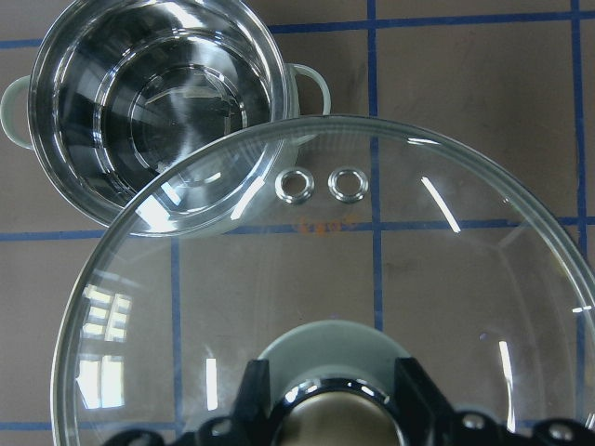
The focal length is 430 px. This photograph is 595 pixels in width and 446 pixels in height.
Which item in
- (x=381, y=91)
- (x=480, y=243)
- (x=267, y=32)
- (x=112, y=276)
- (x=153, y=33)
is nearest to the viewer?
(x=112, y=276)

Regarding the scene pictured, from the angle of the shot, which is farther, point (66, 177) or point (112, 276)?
point (66, 177)

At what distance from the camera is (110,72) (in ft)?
1.454

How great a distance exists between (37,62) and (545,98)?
1.750 feet

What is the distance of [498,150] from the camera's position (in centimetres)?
50.0

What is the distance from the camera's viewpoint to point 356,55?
19.95 inches

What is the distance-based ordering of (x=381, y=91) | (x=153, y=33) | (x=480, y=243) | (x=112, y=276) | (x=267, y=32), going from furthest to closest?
1. (x=381, y=91)
2. (x=480, y=243)
3. (x=153, y=33)
4. (x=267, y=32)
5. (x=112, y=276)

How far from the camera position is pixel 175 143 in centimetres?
47.7

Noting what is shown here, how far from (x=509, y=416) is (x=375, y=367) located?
0.137 metres

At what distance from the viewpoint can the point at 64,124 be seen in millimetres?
406

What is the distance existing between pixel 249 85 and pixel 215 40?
5.5 centimetres

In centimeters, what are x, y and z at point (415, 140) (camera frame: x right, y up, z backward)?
(6.0, 4.2, -22.9)

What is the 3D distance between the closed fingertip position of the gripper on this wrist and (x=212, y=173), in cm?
13.0

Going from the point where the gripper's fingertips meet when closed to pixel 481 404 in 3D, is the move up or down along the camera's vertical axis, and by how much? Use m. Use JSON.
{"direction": "down", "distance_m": 0.120}

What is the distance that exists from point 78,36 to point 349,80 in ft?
0.936

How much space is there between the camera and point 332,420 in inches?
5.20

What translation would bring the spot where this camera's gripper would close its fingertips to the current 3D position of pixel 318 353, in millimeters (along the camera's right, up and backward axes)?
(-5, 10, 0)

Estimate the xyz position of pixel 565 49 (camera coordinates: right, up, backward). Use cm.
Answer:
(30.4, 19.8, -49.5)

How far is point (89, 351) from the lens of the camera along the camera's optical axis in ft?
0.727

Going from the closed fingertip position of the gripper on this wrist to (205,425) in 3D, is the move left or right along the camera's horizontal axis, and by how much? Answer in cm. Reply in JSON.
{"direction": "left", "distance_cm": 3.6}

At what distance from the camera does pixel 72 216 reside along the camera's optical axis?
0.525 meters

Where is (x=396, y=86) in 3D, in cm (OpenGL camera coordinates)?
(11.0, 15.7, -50.5)

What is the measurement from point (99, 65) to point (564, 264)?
43.6cm

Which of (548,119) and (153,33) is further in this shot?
(548,119)

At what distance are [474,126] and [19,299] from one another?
0.590 m

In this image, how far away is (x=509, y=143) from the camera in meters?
0.500
